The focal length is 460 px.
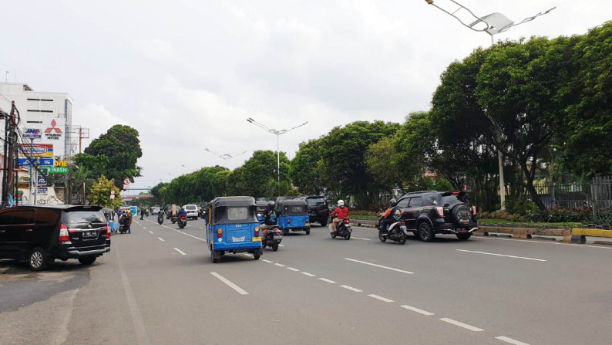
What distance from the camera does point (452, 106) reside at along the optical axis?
24688 mm

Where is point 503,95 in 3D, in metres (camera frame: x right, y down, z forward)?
(9.54, -3.72, 22.00)

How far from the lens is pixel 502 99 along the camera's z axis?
21.9 m

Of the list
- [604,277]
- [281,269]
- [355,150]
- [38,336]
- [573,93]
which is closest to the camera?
[38,336]

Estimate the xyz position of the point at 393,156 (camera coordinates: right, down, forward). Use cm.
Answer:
(682, -126, 3553)

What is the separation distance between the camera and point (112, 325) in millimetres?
6547

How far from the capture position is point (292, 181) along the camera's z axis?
61.8 meters

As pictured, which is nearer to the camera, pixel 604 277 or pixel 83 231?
pixel 604 277

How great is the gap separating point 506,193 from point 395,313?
27.9 meters

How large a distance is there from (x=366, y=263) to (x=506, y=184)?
21.4 meters

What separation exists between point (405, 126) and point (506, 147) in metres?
8.70

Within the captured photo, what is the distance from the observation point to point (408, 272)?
422 inches

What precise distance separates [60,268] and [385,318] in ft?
36.4

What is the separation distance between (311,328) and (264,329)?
63 cm

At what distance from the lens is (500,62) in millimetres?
22328

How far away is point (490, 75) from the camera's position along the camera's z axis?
2244 cm

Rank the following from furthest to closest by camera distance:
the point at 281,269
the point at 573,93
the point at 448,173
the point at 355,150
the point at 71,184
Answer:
the point at 71,184
the point at 355,150
the point at 448,173
the point at 573,93
the point at 281,269

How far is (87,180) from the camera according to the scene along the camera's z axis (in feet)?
207

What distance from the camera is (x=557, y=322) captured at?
6023mm

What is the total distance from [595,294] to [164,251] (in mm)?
14458

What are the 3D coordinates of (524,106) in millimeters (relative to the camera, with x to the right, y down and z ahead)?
(10970, -3328, 22891)

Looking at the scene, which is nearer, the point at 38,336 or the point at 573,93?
the point at 38,336

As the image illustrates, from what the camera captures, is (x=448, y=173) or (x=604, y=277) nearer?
(x=604, y=277)
